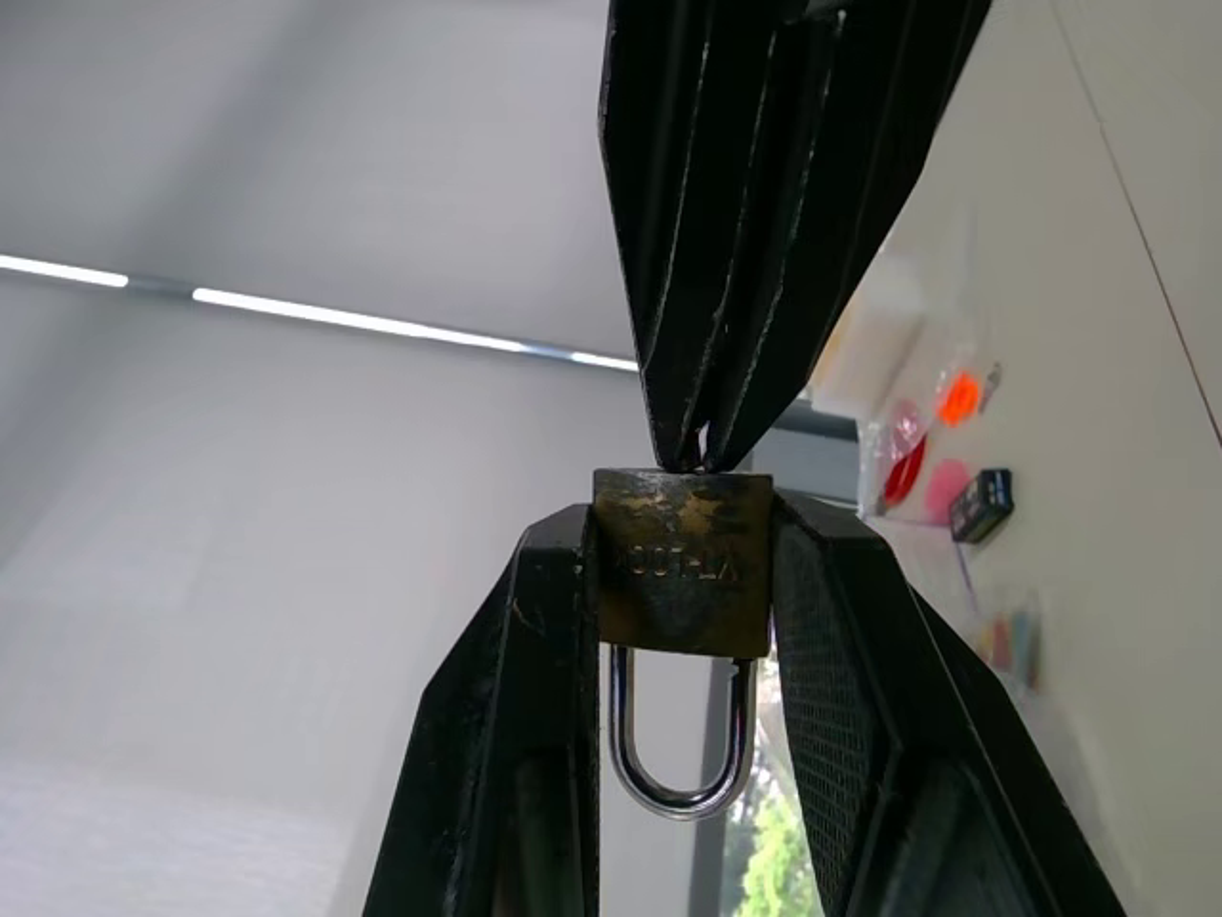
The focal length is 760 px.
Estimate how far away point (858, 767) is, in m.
0.063
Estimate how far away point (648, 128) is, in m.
0.080
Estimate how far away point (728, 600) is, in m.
0.099
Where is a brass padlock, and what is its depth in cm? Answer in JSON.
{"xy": [684, 574], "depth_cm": 9.9}
